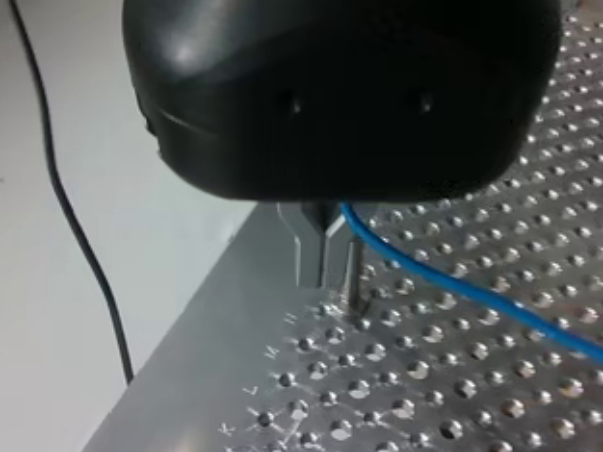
Is it more than 20cm from the camera to the point at [582, 154]?

yes

Estimate depth: the point at [409, 354]. [centimeters] Just the number.

26.4

what is distance between the point at [567, 29] and the point at [499, 333]
[centimeters] Just the number.

26.4

What's the camera's distance to the point at [417, 251], in centimeters? Just the number.

30.3

What distance separates the point at [567, 29] from the camera, in centimeters? Just the number.

42.9

Find the distance between the point at [349, 433] and the camera. [centimeters] Just the number.

24.2

